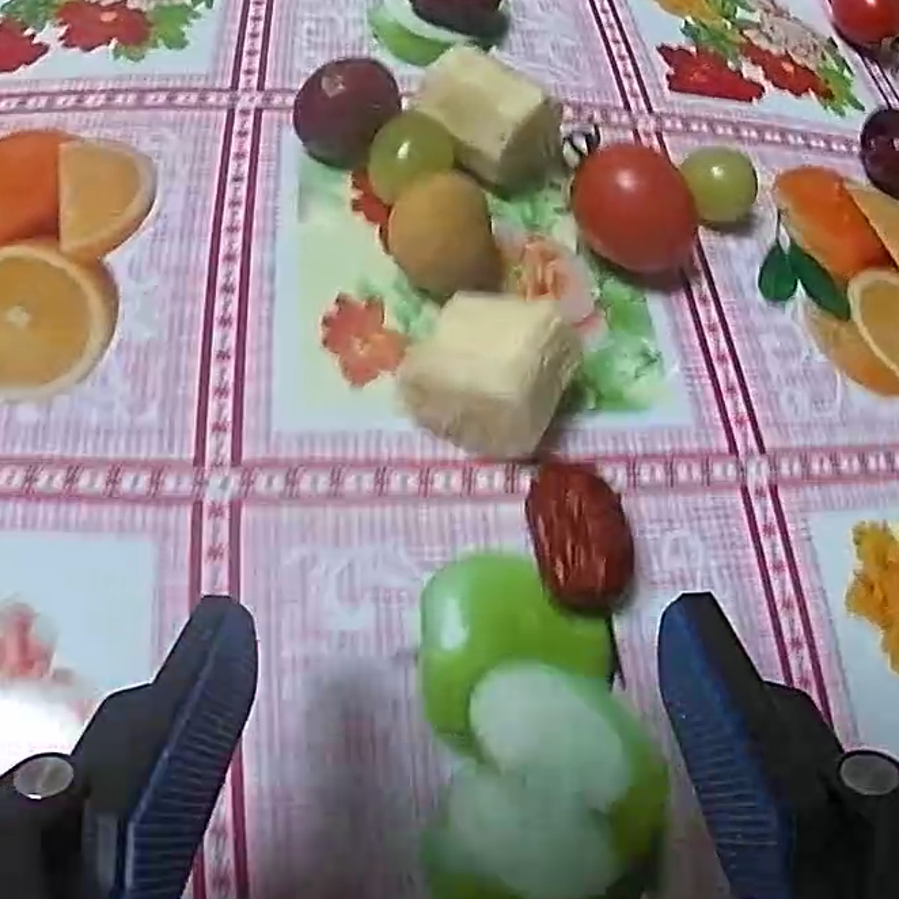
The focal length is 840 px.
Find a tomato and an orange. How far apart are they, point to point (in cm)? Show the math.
Tomato: pixel (636, 217), depth: about 19.9 cm
Orange: pixel (25, 317), depth: about 18.3 cm
Gap in the image plane: about 15.0 cm
Depth gap = 19.9 - 18.3 = 1.6 cm
Total distance = sqrt(gap in the image plane^2 + depth gap^2) = sqrt(15.0^2 + 1.6^2) = 15.1 cm
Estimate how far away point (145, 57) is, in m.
0.234
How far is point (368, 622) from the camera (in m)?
0.161
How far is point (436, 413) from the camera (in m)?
0.179
